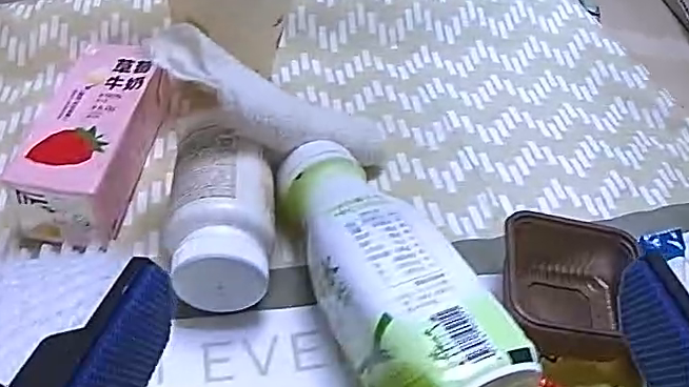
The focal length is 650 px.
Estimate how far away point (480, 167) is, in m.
0.36
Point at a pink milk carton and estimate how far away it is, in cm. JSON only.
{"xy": [89, 139], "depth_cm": 27.8}
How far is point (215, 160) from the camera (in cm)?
26.7
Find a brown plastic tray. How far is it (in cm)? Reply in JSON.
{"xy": [568, 286], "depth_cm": 27.4}
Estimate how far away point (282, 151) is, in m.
0.29
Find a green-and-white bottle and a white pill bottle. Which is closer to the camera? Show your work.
Green-and-white bottle: at (410, 302), depth ≈ 21.3 cm
White pill bottle: at (220, 218), depth ≈ 24.8 cm
Compare the depths: 21.3 < 24.8
Closer to the camera: green-and-white bottle
